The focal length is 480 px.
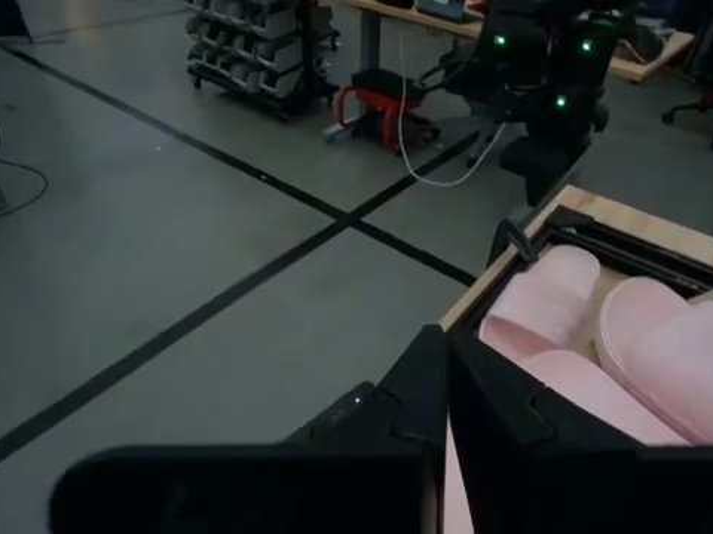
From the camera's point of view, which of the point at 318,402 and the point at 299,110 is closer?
the point at 318,402

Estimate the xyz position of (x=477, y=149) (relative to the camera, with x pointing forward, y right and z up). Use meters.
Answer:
(2.662, 0.684, 0.665)

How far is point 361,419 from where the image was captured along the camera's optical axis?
0.215 ft

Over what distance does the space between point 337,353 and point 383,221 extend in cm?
80.2

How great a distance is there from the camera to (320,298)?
1.859 meters

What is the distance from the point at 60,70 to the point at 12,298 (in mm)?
2480

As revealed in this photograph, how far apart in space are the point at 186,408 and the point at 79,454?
0.287m

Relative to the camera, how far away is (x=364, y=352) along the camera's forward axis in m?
1.650

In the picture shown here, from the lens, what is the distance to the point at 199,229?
219.9 cm

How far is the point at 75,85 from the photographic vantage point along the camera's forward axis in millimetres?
3426

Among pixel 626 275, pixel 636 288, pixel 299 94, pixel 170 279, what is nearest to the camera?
pixel 636 288

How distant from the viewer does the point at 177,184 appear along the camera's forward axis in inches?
97.51

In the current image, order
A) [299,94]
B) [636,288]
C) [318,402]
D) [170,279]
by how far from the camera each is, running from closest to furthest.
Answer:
[636,288], [318,402], [170,279], [299,94]

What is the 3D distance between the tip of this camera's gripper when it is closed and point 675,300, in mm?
320

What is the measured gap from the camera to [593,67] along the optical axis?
0.470 meters

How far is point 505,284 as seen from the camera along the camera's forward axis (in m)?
0.610

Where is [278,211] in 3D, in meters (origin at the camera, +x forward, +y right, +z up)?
(2.305, -0.360, 0.261)

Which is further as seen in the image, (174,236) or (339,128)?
(339,128)

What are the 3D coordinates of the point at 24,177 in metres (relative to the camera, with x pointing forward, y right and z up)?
(2.501, -1.619, 0.440)

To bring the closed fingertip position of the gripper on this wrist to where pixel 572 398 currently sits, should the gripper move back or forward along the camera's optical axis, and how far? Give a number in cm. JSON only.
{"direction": "forward", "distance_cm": 17.6}

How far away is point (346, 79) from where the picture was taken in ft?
10.674

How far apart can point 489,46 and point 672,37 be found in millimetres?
1759

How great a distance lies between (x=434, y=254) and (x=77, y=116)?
7.835 feet

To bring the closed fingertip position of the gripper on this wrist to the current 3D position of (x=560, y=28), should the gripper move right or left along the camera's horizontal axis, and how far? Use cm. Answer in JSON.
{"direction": "right", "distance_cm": 18.7}

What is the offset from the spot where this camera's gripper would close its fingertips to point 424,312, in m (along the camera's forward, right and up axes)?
(1.680, 0.235, -0.150)

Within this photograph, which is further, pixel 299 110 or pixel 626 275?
pixel 299 110

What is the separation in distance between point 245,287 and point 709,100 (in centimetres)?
321.7
